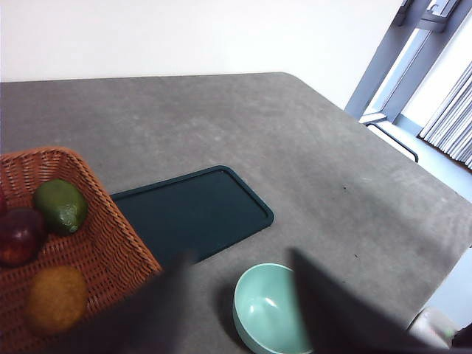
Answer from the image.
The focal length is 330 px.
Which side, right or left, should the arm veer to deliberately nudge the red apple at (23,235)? left
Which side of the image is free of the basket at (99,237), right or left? right
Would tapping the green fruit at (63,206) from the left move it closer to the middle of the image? yes
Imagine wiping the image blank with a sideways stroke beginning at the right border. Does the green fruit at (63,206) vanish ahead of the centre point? no
